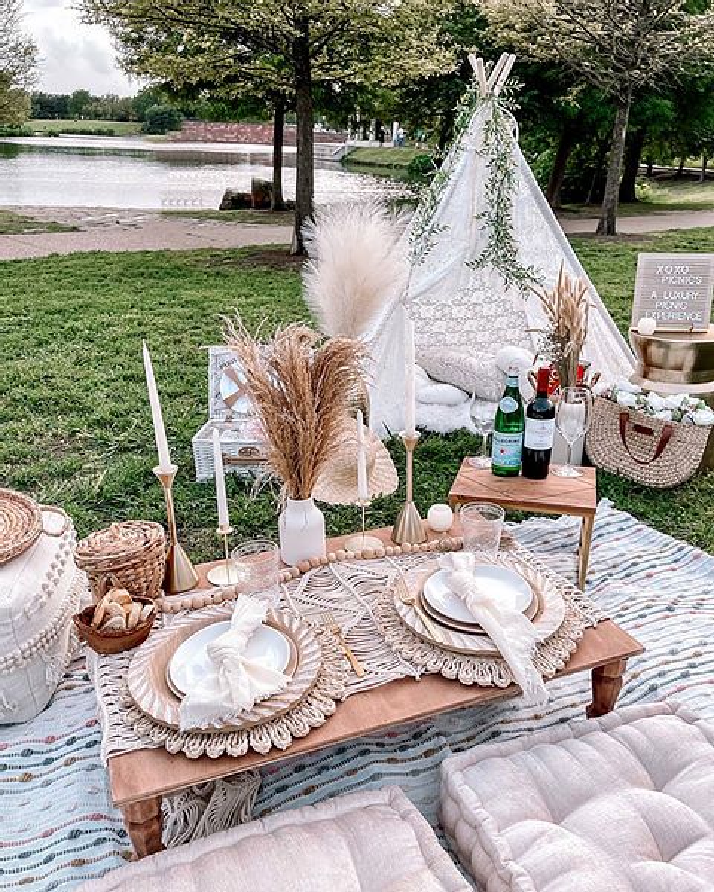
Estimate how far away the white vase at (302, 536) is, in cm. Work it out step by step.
Edges: (294, 499), (294, 566)
Physical span ≈ 20.1 cm
Apparent span = 566 - 499 = 67 px
Focal length ≈ 770 px
Depth = focal length · physical span / apparent span = 770 · 20.1 / 67 = 231.0 cm
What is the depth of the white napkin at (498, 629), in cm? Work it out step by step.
Edges: (450, 553), (546, 697)
Physical span ≈ 42.6 cm
Apparent span = √((546 - 450)² + (697 - 553)²) = 173 px
Depth = focal length · physical span / apparent span = 770 · 42.6 / 173 = 189.6 cm
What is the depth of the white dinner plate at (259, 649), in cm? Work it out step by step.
Edges: (167, 667), (289, 642)
Physical span ≈ 30.0 cm
Apparent span = √((289 - 167)² + (667 - 642)²) = 125 px
Depth = focal length · physical span / apparent span = 770 · 30.0 / 125 = 184.8 cm
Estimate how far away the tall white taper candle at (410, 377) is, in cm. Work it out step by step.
Edges: (410, 319), (409, 438)
Physical span ≈ 36.4 cm
Apparent span = √((410 - 409)² + (438 - 319)²) = 119 px
Depth = focal length · physical span / apparent span = 770 · 36.4 / 119 = 235.5 cm
